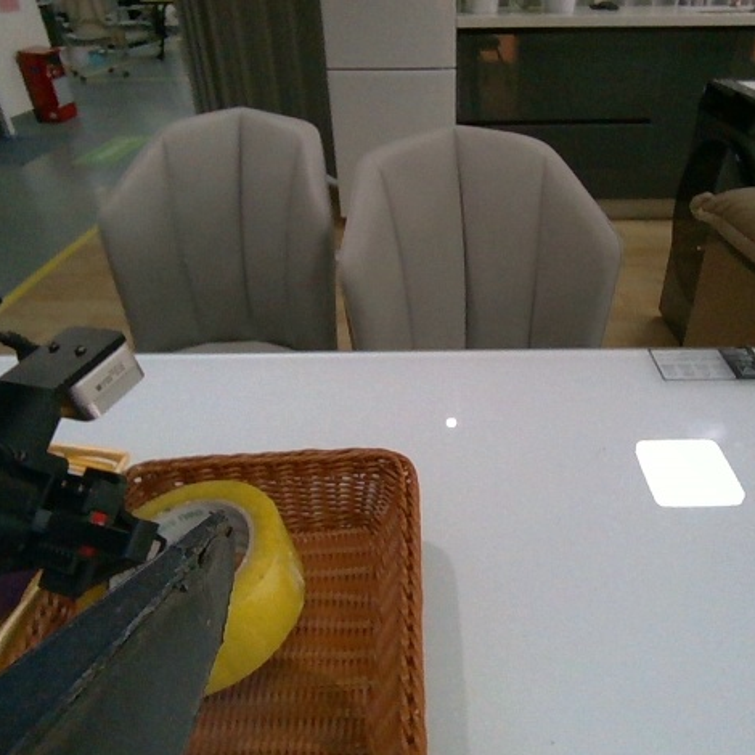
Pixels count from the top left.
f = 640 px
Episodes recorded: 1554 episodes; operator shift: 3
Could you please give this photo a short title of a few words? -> Robot workspace by a white table
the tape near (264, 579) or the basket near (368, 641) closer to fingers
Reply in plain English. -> The tape.
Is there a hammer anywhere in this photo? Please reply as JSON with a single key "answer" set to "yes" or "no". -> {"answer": "no"}
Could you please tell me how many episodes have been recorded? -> 1554 episodes have been recorded.
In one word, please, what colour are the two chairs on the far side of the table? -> Grey
